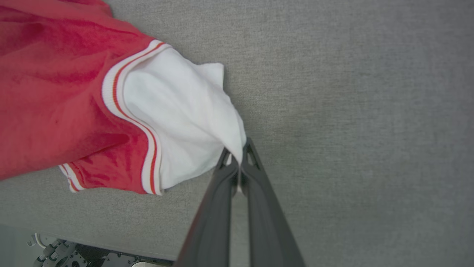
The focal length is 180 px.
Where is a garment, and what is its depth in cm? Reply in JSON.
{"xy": [73, 51], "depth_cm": 17.4}
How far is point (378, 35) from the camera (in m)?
0.137
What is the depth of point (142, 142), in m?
0.155
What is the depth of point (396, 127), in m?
0.133
